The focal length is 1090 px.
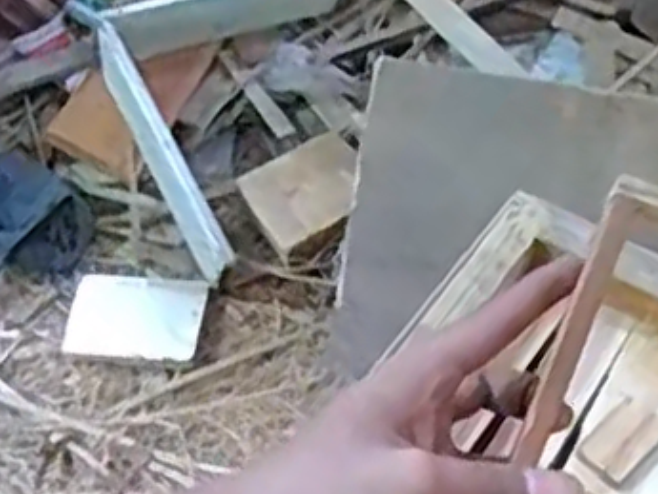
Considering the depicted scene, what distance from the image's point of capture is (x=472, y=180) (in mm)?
902

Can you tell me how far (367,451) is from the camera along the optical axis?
361mm

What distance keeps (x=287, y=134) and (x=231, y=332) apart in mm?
229

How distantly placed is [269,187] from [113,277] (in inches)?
6.88

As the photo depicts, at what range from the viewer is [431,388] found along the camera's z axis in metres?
0.385

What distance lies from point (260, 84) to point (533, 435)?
0.792m

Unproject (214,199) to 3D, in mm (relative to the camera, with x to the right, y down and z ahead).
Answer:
(-115, -48, 1092)

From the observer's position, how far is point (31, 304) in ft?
3.386

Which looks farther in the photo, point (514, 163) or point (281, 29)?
point (281, 29)

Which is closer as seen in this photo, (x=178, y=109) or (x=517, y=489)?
(x=517, y=489)

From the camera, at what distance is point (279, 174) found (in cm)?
107.6

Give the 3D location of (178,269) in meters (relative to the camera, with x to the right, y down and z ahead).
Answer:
(-0.149, 0.022, 1.073)

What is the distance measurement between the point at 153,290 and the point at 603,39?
539 millimetres

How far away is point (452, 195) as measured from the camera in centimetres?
91.3

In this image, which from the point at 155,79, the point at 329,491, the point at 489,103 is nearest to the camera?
the point at 329,491

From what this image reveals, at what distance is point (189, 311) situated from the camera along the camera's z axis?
999mm

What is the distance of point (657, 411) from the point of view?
0.629m

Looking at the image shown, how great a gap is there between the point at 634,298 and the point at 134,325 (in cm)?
50.7

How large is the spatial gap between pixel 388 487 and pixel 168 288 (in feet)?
2.292

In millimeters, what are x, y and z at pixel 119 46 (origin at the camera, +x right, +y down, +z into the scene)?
(-204, -195, 1049)

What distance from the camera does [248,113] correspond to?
1173 mm

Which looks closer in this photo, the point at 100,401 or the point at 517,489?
the point at 517,489

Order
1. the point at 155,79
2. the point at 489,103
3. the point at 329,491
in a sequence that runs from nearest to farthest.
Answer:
the point at 329,491 < the point at 489,103 < the point at 155,79
